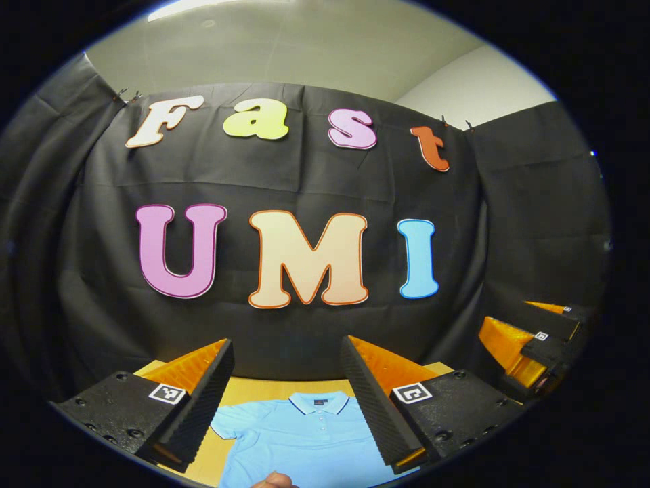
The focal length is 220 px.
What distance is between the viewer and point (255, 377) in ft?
1.762

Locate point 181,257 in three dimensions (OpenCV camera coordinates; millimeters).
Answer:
(-403, 45, 515)

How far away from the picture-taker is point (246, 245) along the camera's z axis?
22.04 inches

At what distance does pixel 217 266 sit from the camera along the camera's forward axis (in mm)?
533

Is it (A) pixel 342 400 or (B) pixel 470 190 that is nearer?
(A) pixel 342 400

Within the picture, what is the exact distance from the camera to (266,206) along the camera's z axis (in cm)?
59.5

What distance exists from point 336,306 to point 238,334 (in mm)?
294

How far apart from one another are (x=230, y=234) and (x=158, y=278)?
270mm

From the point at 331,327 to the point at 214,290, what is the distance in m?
0.351

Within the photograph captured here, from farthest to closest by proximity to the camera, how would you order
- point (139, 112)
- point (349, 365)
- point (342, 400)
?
point (139, 112) > point (342, 400) > point (349, 365)

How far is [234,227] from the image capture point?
0.560 metres

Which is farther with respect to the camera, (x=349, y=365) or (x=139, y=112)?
(x=139, y=112)

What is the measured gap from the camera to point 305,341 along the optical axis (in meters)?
0.566

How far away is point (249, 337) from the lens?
1.760 feet

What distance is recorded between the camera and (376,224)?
2.135ft

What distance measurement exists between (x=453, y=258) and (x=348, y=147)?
1.905 feet

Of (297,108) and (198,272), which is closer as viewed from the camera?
(198,272)

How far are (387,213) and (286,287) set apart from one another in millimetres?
402

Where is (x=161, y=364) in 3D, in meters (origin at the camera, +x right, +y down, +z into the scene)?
(-0.541, 0.482, 0.473)

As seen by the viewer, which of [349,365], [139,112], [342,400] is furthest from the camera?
[139,112]

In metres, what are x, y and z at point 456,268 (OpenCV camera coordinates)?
(0.487, 0.095, 0.683)

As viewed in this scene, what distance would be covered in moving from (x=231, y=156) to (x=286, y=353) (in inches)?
28.38

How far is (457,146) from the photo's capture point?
2.524 feet
